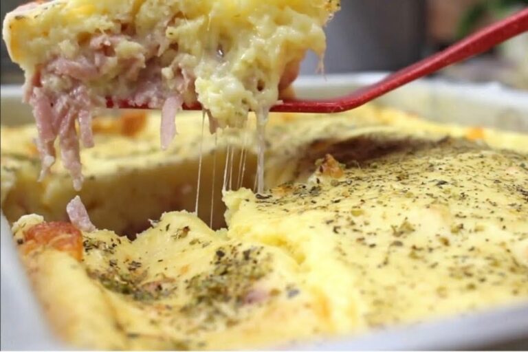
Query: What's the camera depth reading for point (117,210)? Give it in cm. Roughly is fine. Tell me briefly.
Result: Roughly 41 cm from the viewpoint.
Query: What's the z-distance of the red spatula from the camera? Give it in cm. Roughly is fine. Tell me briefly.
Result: Looks like 36 cm.
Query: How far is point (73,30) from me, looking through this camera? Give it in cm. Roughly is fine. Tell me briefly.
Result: It's about 32 cm away.
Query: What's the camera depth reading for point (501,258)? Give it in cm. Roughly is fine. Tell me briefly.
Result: Estimated at 26 cm.
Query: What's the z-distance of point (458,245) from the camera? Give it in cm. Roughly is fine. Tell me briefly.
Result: 26 cm or so.
